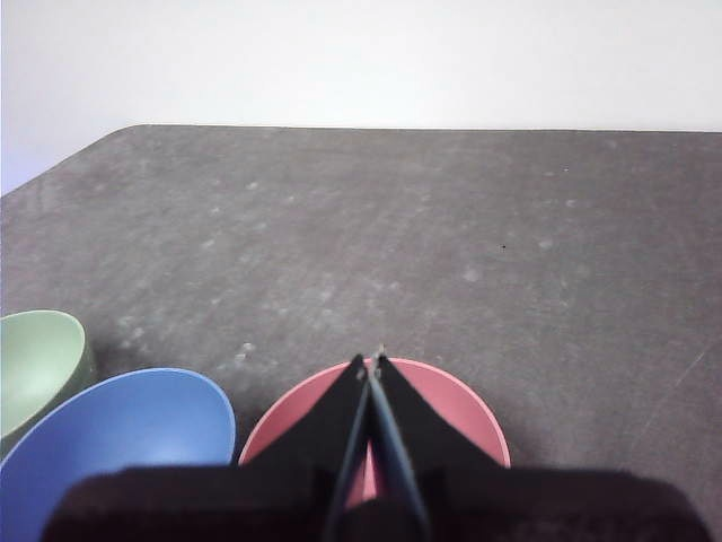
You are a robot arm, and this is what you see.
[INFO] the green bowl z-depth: 44.7 centimetres
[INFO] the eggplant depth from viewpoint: not found
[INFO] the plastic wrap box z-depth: not in the image
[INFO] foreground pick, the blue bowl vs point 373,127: the blue bowl
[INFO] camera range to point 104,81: 97.9 centimetres
